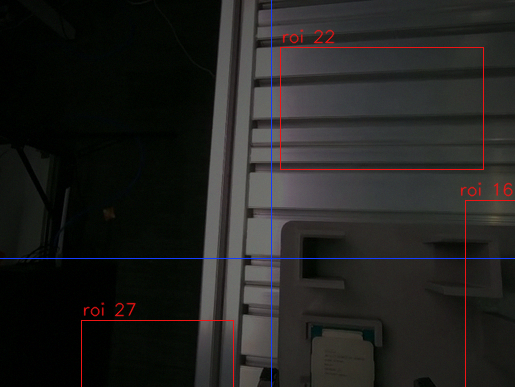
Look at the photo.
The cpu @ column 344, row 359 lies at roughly 237 millimeters from the camera.
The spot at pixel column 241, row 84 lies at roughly 272 millimeters from the camera.
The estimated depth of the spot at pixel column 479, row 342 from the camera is 236 millimeters.
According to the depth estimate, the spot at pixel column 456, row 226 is 243 millimeters from the camera.
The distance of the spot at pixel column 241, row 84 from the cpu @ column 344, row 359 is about 235 millimeters.
